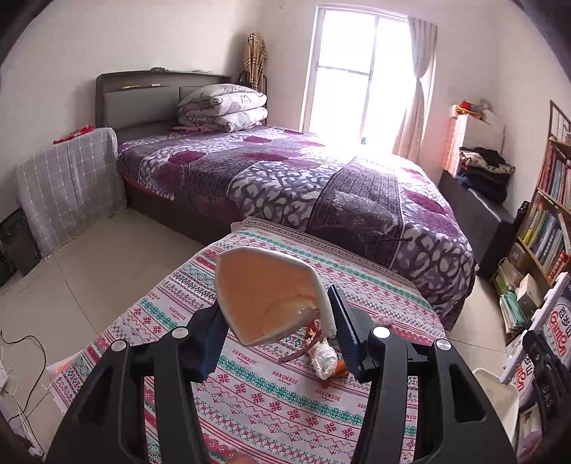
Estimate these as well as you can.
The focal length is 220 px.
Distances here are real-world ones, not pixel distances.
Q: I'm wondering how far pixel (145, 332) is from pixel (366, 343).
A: I'd say 36.6 cm.
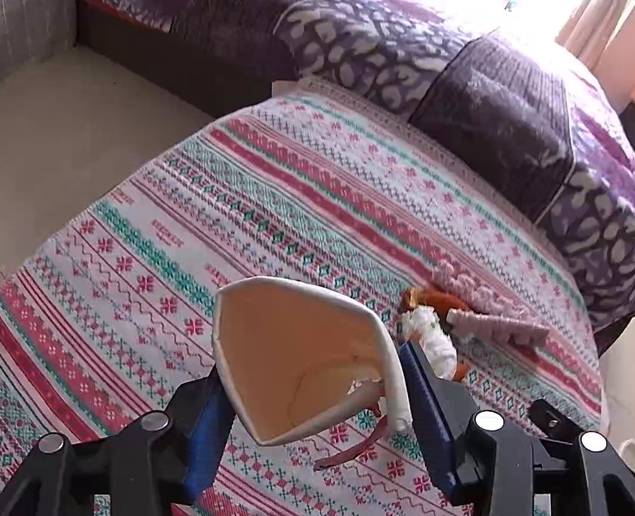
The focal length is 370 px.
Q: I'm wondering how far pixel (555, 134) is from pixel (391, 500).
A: I'd say 58.6 cm.
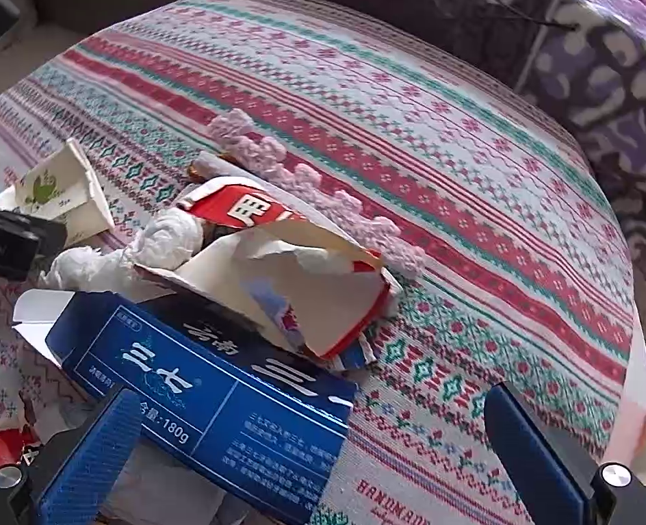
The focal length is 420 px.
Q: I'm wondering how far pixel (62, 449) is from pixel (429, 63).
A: I'd say 38.1 cm.
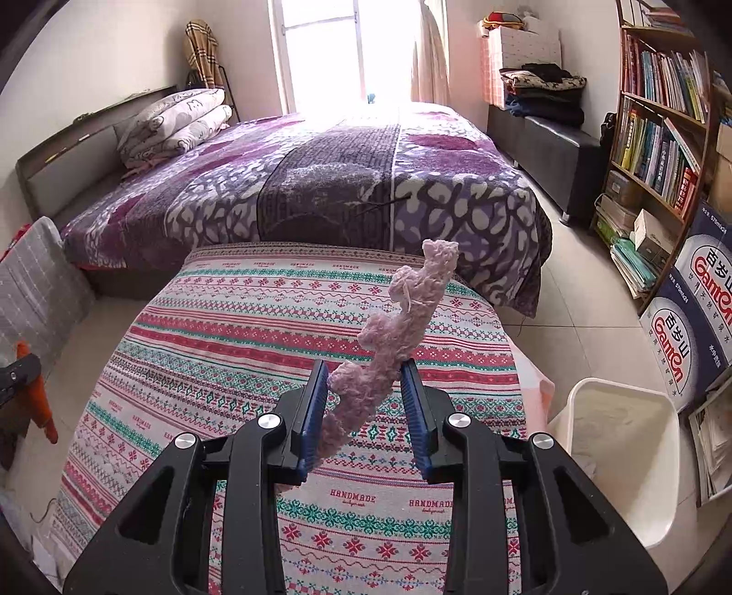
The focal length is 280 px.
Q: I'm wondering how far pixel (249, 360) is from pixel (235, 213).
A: I'd say 34.3 cm.
